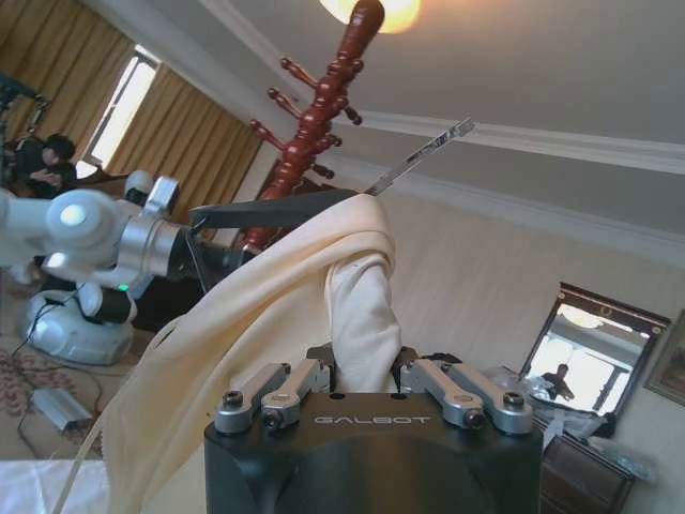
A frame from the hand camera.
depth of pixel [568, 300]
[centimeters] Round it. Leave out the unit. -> 333
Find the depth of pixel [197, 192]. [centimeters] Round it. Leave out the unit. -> 531
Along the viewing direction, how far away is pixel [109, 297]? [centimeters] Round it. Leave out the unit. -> 235
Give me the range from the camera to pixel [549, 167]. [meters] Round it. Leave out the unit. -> 3.02
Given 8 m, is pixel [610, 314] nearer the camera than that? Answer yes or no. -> Yes
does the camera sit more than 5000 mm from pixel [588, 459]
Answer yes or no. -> No
